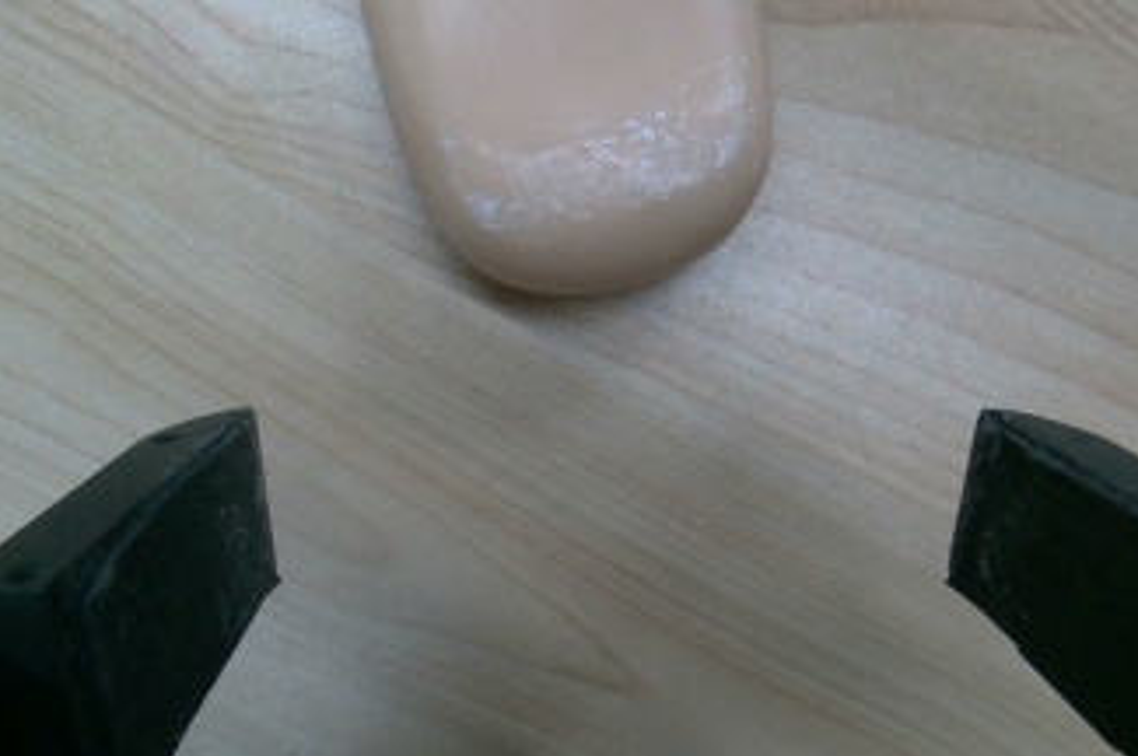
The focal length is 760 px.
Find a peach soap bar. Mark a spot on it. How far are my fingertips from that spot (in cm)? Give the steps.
Where the fingertips would meet: at (629, 463), depth ~ 11.2 cm
Peach soap bar: at (583, 106), depth ~ 10.2 cm
Forward = object depth - fingertip depth = 10.2 - 11.2 = -1.0 cm
Right of the fingertips ~ -0.7 cm
Down from the fingertips ~ -4.8 cm
Distance = sqrt(forward**2 + right**2 + down**2) = sqrt((-1.0)**2 + (-0.7)**2 + (-4.8)**2) = 5.0 cm
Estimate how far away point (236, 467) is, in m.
0.09
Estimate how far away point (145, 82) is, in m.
0.13
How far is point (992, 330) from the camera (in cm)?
13.1
